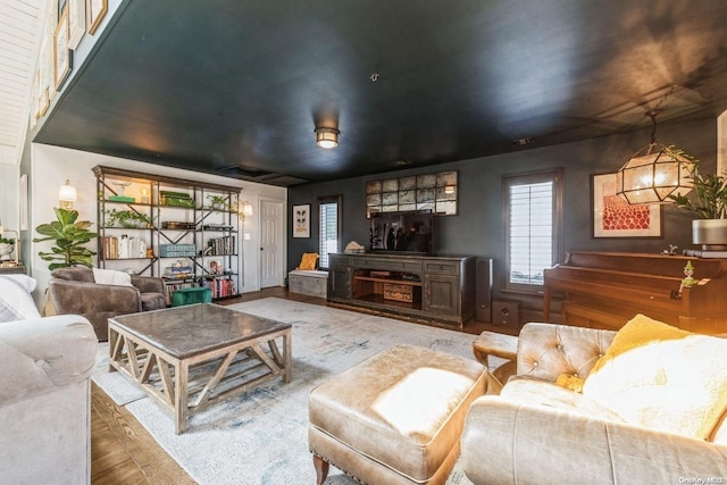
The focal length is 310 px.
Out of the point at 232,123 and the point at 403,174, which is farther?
the point at 403,174

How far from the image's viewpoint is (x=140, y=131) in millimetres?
3688

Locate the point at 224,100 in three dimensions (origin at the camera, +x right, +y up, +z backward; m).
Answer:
(-1.27, 1.29, -2.80)

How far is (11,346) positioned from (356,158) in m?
4.25

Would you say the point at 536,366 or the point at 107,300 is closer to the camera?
the point at 536,366

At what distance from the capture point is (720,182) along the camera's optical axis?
8.66 feet

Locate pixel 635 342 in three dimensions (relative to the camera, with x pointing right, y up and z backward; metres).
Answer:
(1.16, -0.43, -1.31)

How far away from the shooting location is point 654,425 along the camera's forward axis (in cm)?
103

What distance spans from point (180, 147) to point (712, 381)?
17.3 feet

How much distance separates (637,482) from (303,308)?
479cm

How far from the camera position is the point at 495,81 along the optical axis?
7.83 ft

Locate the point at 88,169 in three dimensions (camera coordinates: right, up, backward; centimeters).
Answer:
(-415, 110, -463)

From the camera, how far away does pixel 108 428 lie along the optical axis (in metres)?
1.87

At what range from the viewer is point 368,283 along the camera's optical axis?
5578 millimetres

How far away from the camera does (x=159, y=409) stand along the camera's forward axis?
6.82ft

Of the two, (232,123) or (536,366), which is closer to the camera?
(536,366)

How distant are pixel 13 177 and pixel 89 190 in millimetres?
1867

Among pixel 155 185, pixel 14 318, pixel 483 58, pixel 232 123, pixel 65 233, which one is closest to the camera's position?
pixel 14 318

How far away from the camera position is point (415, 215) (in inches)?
196

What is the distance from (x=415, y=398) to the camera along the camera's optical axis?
1.37 meters

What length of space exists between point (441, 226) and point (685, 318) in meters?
3.02

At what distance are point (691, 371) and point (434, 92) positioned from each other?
93.0 inches

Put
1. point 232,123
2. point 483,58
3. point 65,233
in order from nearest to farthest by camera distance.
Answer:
1. point 483,58
2. point 232,123
3. point 65,233
